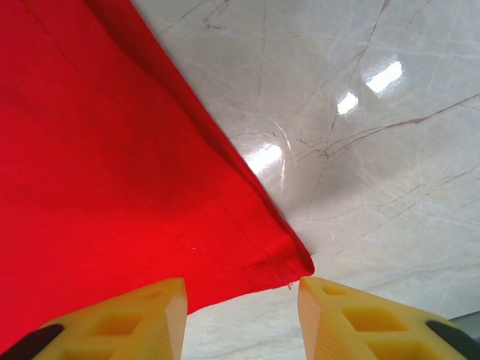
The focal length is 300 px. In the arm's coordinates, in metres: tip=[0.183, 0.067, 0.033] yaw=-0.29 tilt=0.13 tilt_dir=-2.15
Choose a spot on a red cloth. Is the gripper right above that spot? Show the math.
Red cloth: pixel (127, 193)
Where the gripper would land: (243, 233)
Gap right in the image ≈ -0.040 m
Gap up in the image ≈ 0.020 m
Image right, in the arm's axes = (cos(yaw), sin(yaw)) = (cos(-0.29), sin(-0.29)) = (0.958, -0.286)
Image up, in the arm's axes = (-sin(yaw), cos(yaw)) = (0.286, 0.958)
Move = gap right × image right + gap up × image up = -0.040 × (0.958, -0.286) + 0.020 × (0.286, 0.958) = (-0.033, 0.031) m
New position = tip + move = (0.183, 0.067) + (-0.033, 0.031) = (0.150, 0.098) m
Length of the move = √((-0.033)² + 0.031²) = 0.045 m
Lined up (within 0.02 m)? 0.045 ≥ 0.02, so no
